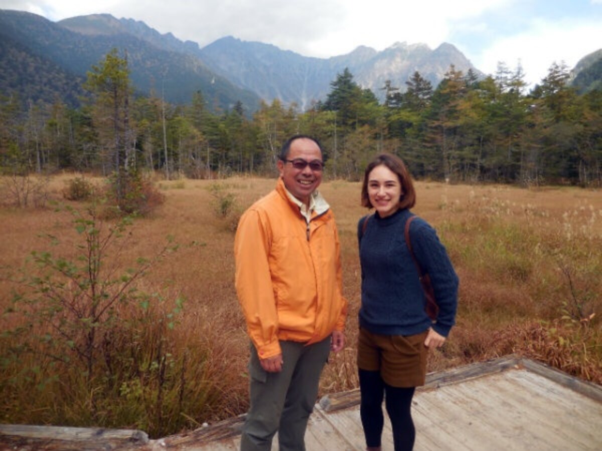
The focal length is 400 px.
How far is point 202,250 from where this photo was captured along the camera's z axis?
302 inches

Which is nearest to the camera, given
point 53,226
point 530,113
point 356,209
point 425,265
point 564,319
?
point 425,265

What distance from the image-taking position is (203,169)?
32688mm

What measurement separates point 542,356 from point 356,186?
18.7 meters

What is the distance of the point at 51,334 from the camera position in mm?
3037

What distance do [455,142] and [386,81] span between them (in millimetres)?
18517

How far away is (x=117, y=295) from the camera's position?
2809 millimetres

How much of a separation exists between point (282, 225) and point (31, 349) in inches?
89.4

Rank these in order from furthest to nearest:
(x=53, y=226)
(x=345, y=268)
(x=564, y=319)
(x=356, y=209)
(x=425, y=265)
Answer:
(x=356, y=209), (x=53, y=226), (x=345, y=268), (x=564, y=319), (x=425, y=265)

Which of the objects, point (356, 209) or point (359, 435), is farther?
point (356, 209)

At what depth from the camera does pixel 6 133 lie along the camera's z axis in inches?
1091

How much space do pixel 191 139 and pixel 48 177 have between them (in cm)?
2783

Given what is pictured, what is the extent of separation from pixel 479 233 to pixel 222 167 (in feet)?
98.1

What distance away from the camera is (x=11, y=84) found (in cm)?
7781

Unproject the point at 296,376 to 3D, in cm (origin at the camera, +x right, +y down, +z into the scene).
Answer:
(-2, 72, 190)

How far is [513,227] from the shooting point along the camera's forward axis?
8.36 meters

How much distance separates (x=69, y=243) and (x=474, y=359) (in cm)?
719

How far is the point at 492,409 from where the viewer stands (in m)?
2.64

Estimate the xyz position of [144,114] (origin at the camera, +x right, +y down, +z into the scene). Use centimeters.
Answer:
(-1700, -1214, 4331)

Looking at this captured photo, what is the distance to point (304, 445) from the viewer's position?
203 cm

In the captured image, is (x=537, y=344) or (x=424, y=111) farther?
(x=424, y=111)

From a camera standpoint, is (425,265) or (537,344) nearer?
(425,265)

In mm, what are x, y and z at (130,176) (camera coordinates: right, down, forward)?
(-5238, -1504, 12242)
